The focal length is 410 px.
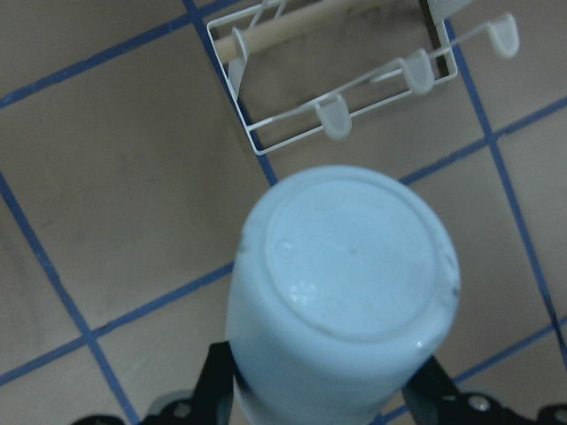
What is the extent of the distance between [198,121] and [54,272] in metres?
0.205

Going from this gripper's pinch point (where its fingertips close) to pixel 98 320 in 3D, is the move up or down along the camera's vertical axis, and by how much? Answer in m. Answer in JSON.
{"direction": "down", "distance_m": 0.051}

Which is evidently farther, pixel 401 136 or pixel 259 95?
pixel 401 136

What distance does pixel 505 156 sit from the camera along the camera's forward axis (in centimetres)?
47.2

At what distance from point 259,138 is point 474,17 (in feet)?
0.904

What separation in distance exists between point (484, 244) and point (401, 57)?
0.232 metres

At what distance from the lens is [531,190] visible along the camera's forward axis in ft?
1.577

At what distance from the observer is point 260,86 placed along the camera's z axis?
0.422 meters

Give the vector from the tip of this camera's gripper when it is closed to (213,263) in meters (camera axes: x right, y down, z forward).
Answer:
(-0.087, -0.005, 0.267)

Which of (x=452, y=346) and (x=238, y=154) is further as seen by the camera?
(x=452, y=346)

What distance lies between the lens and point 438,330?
0.343ft

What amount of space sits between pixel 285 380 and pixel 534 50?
1.674 ft

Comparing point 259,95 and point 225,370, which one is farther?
point 259,95

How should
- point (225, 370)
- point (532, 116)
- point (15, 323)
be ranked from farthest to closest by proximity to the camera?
point (532, 116) → point (15, 323) → point (225, 370)

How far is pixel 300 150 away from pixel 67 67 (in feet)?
0.785

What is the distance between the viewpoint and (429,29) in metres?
0.447

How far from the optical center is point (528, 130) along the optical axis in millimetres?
475

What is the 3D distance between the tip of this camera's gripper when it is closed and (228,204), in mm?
283

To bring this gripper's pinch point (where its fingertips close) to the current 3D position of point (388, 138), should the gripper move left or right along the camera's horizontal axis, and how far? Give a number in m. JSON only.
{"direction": "right", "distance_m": 0.100}

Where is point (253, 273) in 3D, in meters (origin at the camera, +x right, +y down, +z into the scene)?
(-0.008, 0.016, 0.109)

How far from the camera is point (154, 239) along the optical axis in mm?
416

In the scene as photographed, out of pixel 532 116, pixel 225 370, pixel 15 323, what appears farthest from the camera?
pixel 532 116

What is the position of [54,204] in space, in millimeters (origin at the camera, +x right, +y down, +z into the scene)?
(-224, -8, 398)

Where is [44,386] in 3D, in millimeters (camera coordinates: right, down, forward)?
(-239, 173, 407)

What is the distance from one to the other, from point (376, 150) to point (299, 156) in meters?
0.085

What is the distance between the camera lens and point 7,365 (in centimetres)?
40.0

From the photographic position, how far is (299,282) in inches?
4.18
